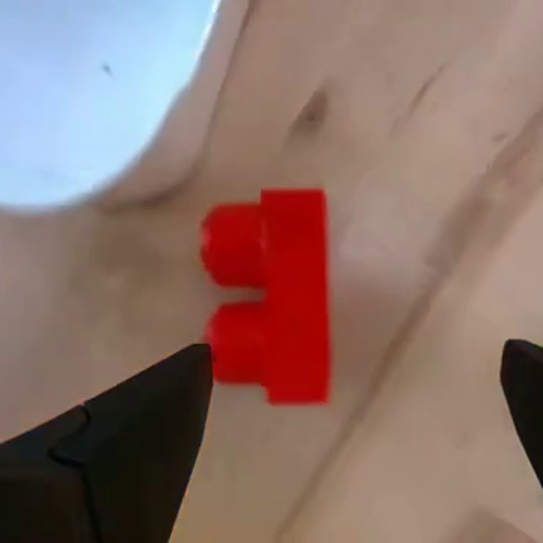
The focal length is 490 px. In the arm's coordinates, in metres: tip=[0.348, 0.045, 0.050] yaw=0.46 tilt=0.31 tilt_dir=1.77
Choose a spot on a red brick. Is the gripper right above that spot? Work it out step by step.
Red brick: at (272, 314)
Spot straight below the gripper: (339, 336)
Gap right in the picture ≈ -0.020 m
Gap up in the picture ≈ 0.007 m
Picture right, in the arm's axes = (cos(yaw), sin(yaw)) = (cos(0.46), sin(0.46)) = (0.896, 0.444)
Picture up, in the arm's axes = (-sin(yaw), cos(yaw)) = (-0.444, 0.896)
Move = gap right · picture right + gap up · picture up = -0.020 · (0.896, 0.444) + 0.007 · (-0.444, 0.896) = (-0.021, -0.003) m
New position = tip + move = (0.348, 0.045) + (-0.021, -0.003) = (0.327, 0.042) m
Length of the move = √((-0.021)² + (-0.003)²) = 0.021 m
Lined up (within 0.02 m)? 0.021 ≥ 0.02, so no
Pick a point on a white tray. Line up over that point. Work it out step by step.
White tray: at (6, 91)
Spot straight below the gripper: (339, 336)
Gap right in the picture ≈ -0.107 m
Gap up in the picture ≈ 0.077 m
Picture right, in the arm's axes = (cos(yaw), sin(yaw)) = (cos(0.46), sin(0.46)) = (0.896, 0.444)
Picture up, in the arm's axes = (-sin(yaw), cos(yaw)) = (-0.444, 0.896)
Move = gap right · picture right + gap up · picture up = -0.107 · (0.896, 0.444) + 0.077 · (-0.444, 0.896) = (-0.130, 0.021) m
New position = tip + move = (0.348, 0.045) + (-0.130, 0.021) = (0.218, 0.066) m
Length of the move = √((-0.130)² + 0.021²) = 0.132 m
Lined up before the move (within 0.02 m)? 0.132 ≥ 0.02, so no
